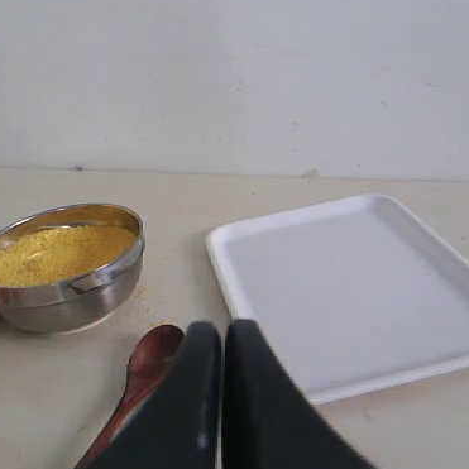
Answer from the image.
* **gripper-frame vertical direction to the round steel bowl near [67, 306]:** Down
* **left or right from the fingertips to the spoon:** Left
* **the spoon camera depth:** 46 cm
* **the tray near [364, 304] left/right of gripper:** Right
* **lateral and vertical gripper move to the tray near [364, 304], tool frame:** Right by 11 cm; down by 18 cm
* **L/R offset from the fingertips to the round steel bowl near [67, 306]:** Left by 11 cm
